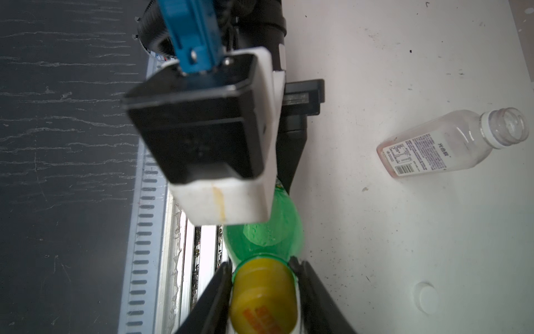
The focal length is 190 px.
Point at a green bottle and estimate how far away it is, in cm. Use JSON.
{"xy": [256, 289], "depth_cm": 7.5}
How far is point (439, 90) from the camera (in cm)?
39.3
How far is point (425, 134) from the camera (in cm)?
25.2
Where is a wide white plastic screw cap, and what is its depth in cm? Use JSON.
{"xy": [425, 294], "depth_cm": 30.7}
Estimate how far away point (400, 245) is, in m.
0.316
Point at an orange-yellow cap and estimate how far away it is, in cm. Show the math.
Pixel: (264, 312)
Endpoints: (232, 295), (295, 295)
Size in the image = 295 − 232 = 63 px
Actual size ≈ 2.6 cm
Distance = focal length × actual size / size in the image = 190 × 2.6 / 63 = 7.8 cm
